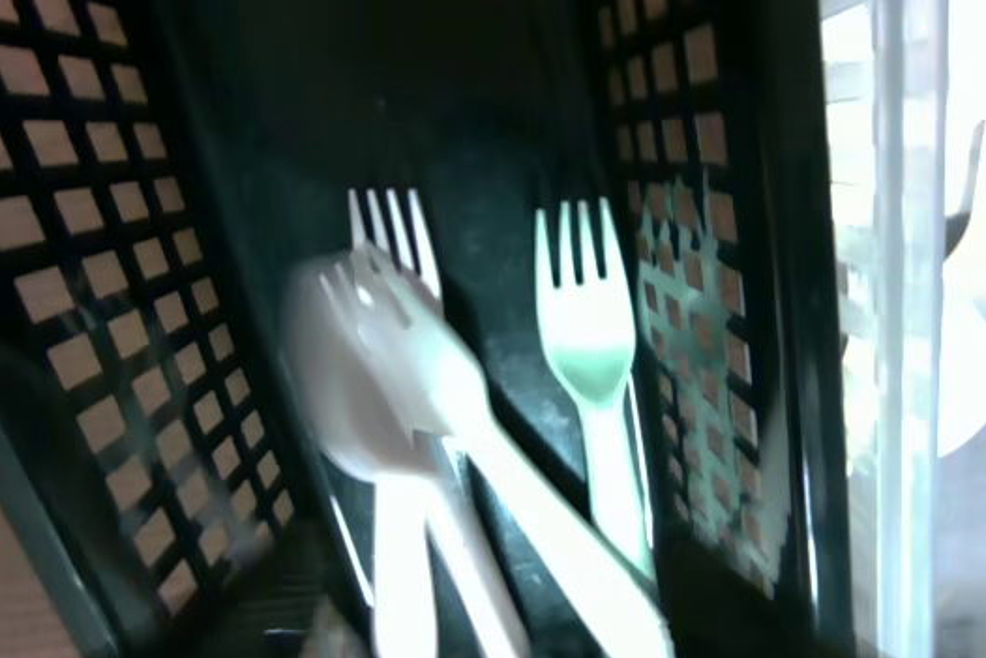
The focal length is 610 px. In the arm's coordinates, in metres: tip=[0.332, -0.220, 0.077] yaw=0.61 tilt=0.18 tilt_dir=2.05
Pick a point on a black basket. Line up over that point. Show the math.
Black basket: pixel (134, 141)
Where the gripper would land: (474, 386)
Error right in the picture ≈ -0.069 m
Error up in the picture ≈ 0.063 m
Picture right, in the arm's axes = (cos(yaw), sin(yaw)) = (cos(0.61), sin(0.61)) = (0.820, 0.573)
Picture up, in the arm's axes = (-sin(yaw), cos(yaw)) = (-0.573, 0.820)
Move = error right * picture right + error up * picture up = -0.069 * (0.820, 0.573) + 0.063 * (-0.573, 0.820) = (-0.093, 0.012) m
Goal = tip + move = (0.332, -0.220) + (-0.093, 0.012) = (0.239, -0.208) m
Distance to move = sqrt((-0.093)^2 + 0.012^2) = 0.094 m
Lined up to begin with (within 0.02 m)? 0.094 >= 0.02, so no
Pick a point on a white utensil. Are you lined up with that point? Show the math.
White utensil: pixel (583, 310)
Where the gripper would land: (474, 386)
Error right in the picture ≈ 0.030 m
Error up in the picture ≈ 0.020 m
Picture right, in the arm's axes = (cos(yaw), sin(yaw)) = (cos(0.61), sin(0.61)) = (0.820, 0.573)
Picture up, in the arm's axes = (-sin(yaw), cos(yaw)) = (-0.573, 0.820)
Move = error right * picture right + error up * picture up = 0.030 * (0.820, 0.573) + 0.020 * (-0.573, 0.820) = (0.013, 0.034) m
Goal = tip + move = (0.332, -0.220) + (0.013, 0.034) = (0.345, -0.186) m
Distance to move = sqrt(0.013^2 + 0.034^2) = 0.036 m
Lined up (within 0.02 m)? 0.036 >= 0.02, so no
